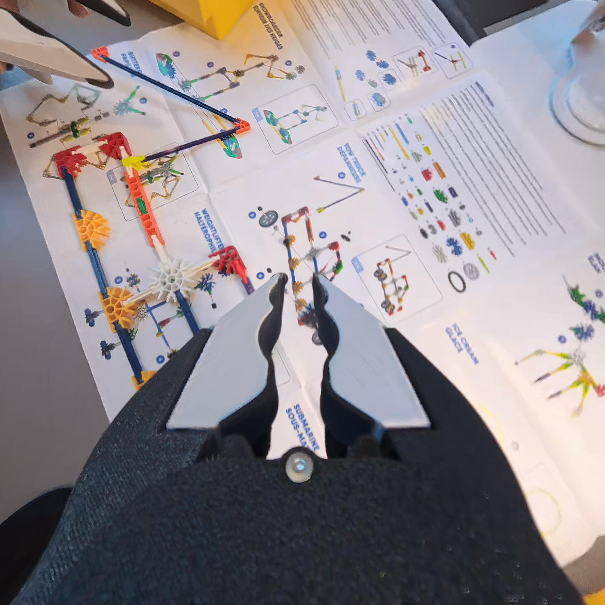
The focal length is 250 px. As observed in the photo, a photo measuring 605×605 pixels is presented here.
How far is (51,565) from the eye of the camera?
0.139 ft

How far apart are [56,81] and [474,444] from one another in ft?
1.36

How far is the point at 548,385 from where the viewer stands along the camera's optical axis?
19.8 cm

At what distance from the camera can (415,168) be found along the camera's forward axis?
0.23 m

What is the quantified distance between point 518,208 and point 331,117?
187 mm

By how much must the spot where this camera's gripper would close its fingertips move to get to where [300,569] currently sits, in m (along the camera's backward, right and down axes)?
(0.113, 0.000, 0.056)

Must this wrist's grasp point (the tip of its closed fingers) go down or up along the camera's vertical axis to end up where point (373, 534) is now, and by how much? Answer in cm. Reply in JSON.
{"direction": "down", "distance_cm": 5.4}

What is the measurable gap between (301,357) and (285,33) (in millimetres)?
317

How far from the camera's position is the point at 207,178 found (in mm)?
230

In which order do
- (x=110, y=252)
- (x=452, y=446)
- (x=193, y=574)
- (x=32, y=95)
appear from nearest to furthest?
(x=193, y=574) < (x=452, y=446) < (x=110, y=252) < (x=32, y=95)

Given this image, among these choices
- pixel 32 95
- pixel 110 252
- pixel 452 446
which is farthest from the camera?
pixel 32 95

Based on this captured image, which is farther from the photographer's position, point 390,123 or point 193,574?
point 390,123

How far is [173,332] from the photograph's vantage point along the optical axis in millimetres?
208

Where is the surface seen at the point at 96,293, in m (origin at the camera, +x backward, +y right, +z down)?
(-0.213, -0.173, -0.007)

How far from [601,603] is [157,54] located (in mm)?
567

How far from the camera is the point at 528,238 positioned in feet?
0.72

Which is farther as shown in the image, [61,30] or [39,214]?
[61,30]

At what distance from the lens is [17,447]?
193 millimetres

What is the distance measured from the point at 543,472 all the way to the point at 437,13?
42.7 cm

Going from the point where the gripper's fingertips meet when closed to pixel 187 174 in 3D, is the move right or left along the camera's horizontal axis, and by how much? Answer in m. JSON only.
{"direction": "left", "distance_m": 0.104}

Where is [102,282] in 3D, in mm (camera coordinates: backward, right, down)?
(-210, -165, -16)

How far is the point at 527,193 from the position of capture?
225mm

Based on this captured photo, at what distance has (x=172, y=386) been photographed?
72 millimetres

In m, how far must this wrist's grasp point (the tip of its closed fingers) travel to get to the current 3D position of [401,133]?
0.19

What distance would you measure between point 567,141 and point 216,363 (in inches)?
13.88

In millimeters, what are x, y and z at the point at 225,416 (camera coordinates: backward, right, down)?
(-65, -20, 29)

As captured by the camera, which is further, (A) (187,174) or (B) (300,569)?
(A) (187,174)
